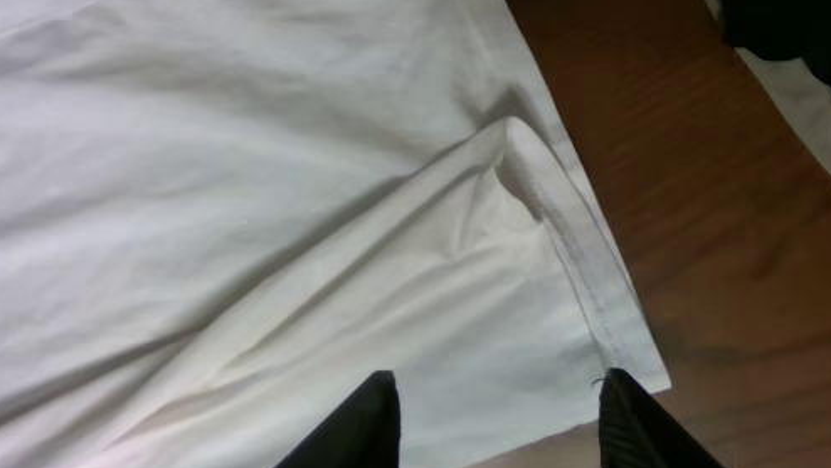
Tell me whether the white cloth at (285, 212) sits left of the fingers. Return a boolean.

True

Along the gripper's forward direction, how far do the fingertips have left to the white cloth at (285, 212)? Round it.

16 centimeters.

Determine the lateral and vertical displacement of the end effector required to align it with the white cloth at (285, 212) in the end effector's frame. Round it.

Left: 10 centimeters; down: 3 centimeters.

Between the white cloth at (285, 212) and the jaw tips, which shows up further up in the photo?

The white cloth at (285, 212).

